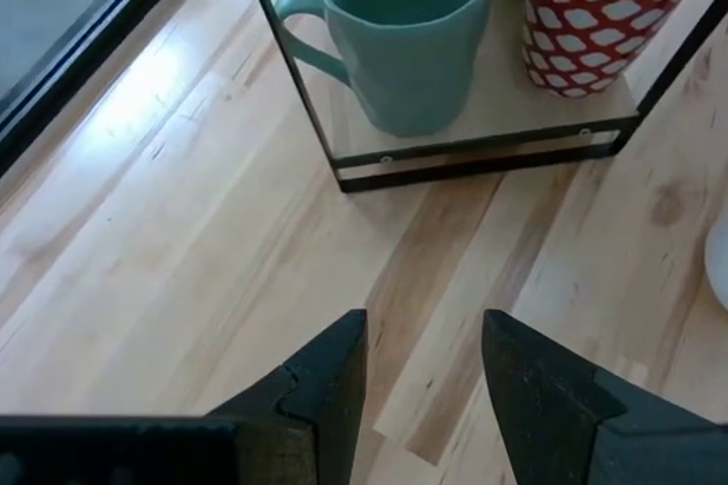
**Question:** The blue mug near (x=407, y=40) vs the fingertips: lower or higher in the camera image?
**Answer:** higher

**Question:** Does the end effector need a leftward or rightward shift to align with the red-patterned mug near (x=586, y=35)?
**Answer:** right

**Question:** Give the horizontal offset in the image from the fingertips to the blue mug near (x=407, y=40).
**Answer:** left 0.3 centimeters

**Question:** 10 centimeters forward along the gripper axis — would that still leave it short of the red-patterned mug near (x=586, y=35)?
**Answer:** yes

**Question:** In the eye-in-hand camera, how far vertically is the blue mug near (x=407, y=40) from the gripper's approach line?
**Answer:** up 7.6 centimeters

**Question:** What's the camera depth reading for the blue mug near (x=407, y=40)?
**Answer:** 20.0 centimeters

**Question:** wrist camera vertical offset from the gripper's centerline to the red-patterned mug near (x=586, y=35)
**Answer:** up 8.3 centimeters

